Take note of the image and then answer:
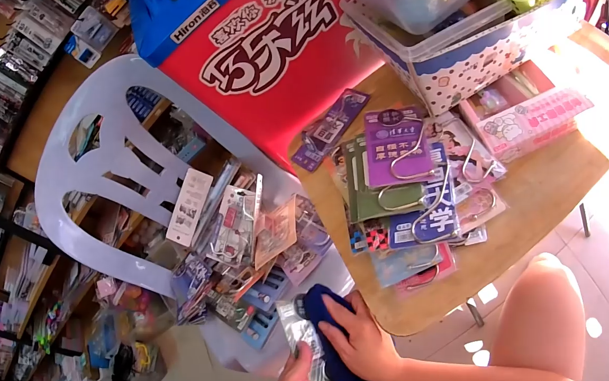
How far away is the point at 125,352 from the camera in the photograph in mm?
1211

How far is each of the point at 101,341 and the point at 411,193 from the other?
1.833 metres

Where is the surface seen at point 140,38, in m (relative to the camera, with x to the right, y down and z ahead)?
(-0.254, -0.240, 0.420)

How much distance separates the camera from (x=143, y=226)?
53.38 inches

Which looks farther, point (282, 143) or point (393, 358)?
point (282, 143)

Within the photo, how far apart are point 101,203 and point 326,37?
1.218 meters

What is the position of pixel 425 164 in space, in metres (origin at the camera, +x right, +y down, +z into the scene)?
(0.141, -0.031, 0.362)

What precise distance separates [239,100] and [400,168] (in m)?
0.292

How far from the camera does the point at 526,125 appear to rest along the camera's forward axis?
0.322m

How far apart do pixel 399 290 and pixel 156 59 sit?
0.448m

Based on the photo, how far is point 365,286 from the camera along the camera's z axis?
1.273 ft

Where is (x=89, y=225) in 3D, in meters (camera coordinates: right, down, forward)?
(-1.023, 0.153, 1.300)

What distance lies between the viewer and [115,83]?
548mm

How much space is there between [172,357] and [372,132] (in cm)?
139.2

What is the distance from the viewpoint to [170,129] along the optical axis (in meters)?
1.030

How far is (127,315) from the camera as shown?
1451 millimetres

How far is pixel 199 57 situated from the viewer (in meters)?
0.430

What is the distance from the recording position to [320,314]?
385 mm

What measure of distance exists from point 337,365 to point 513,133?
0.361 m
